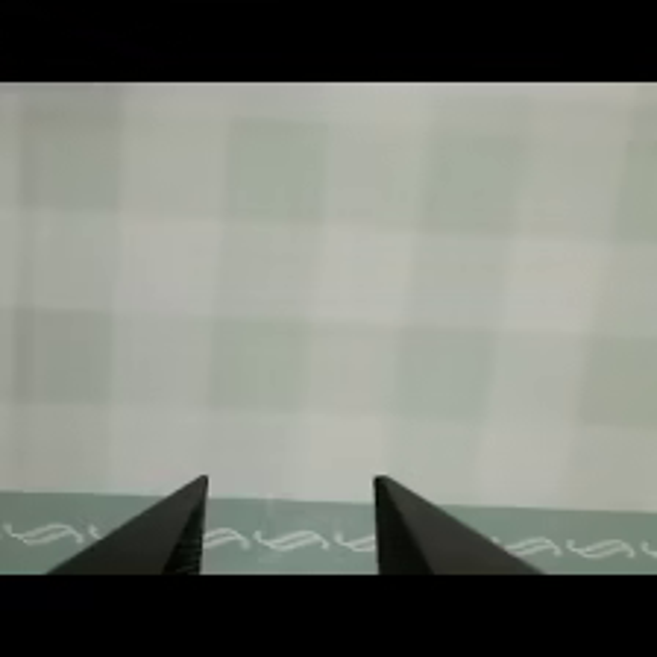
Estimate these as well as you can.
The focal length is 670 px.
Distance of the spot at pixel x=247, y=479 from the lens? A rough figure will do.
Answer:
299mm
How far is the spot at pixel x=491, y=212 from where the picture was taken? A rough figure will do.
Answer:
283mm
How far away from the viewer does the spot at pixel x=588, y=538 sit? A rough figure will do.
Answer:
314mm
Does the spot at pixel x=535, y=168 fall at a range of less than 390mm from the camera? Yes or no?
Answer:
yes
